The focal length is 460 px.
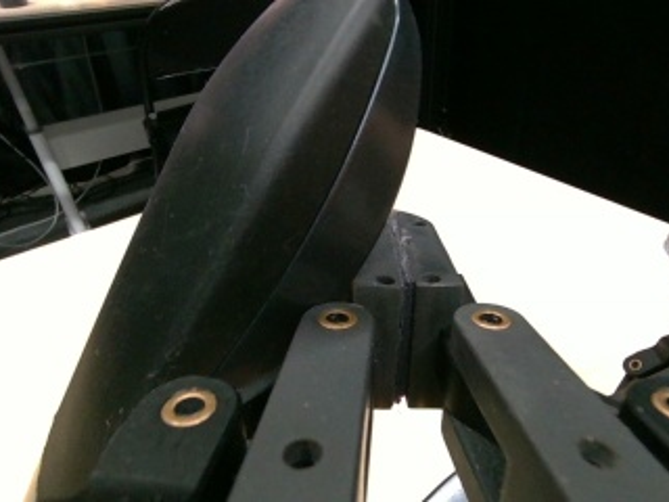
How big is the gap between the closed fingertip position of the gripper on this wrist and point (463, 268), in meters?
0.275

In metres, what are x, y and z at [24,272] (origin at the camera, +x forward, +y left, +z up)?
(0.406, 0.269, -0.019)

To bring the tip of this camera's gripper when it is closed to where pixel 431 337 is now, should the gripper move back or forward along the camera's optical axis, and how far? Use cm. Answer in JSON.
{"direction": "back", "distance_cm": 3.1}

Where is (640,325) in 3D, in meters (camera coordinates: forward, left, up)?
(0.305, -0.215, -0.052)

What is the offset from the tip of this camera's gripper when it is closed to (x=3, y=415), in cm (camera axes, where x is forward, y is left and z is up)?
(17.4, 21.7, -9.8)

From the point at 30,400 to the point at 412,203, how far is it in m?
0.348

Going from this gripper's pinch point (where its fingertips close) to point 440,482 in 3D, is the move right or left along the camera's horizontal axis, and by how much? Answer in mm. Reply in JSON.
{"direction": "right", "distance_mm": 39}

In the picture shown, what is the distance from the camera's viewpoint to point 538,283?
34.7 cm

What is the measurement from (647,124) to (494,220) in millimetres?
712

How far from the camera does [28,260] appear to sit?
42.1 centimetres

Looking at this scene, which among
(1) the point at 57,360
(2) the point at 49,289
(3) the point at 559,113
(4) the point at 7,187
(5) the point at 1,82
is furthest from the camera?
(4) the point at 7,187

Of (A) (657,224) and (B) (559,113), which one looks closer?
(A) (657,224)

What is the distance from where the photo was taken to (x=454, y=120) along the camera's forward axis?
54.90 inches

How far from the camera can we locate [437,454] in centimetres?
24.1

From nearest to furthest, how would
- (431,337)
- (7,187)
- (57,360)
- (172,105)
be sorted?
1. (431,337)
2. (57,360)
3. (172,105)
4. (7,187)

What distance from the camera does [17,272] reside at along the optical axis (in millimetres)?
406

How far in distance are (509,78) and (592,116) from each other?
25.5 cm

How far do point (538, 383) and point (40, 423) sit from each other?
0.310 metres

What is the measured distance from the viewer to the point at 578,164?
105.7cm

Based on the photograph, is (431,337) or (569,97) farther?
(569,97)

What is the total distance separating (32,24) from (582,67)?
1147mm

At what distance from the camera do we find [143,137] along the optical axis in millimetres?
1569

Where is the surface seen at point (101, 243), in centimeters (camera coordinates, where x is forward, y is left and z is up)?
(43.5, 21.7, 0.7)

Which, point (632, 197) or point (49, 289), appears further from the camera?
point (632, 197)

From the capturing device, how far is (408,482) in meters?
0.231

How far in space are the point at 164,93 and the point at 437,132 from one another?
0.898 meters

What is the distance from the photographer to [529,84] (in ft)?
3.631
